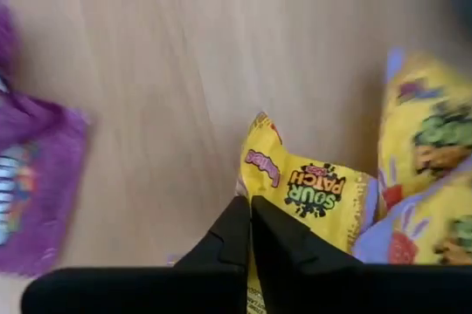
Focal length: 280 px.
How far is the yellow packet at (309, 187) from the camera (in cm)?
11.2
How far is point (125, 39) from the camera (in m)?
0.13
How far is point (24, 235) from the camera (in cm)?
12.8
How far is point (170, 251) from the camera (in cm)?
13.8
